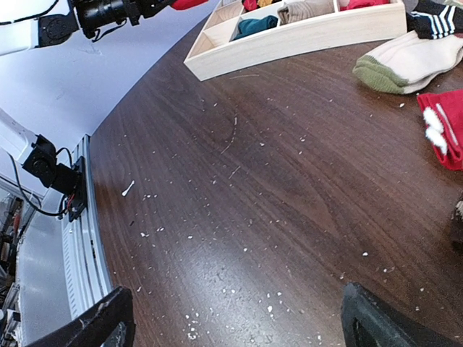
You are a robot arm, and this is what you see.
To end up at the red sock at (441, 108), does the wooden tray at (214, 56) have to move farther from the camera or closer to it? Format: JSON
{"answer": "closer"}
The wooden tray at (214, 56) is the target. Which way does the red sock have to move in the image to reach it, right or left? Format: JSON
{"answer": "left"}
